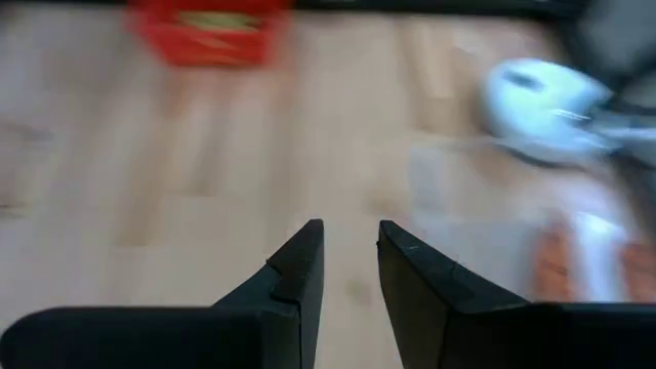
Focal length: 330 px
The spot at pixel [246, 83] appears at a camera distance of 38 cm.
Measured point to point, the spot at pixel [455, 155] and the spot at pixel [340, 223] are 14 cm apart.
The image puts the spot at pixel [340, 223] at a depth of 30 cm.
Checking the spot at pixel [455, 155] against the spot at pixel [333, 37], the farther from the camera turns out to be the spot at pixel [333, 37].
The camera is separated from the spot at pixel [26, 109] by 35 cm.
